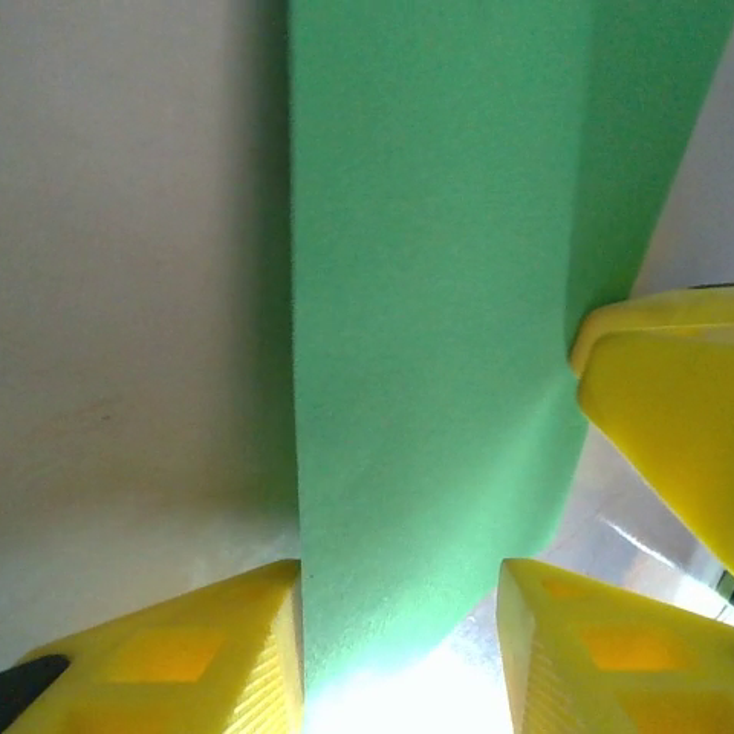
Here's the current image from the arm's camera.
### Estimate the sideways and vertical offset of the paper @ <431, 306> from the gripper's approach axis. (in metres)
0.004 right; 0.040 up

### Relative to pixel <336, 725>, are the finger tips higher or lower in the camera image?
higher

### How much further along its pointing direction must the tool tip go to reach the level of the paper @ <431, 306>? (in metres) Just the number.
0.019

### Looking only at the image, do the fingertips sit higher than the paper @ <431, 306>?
no

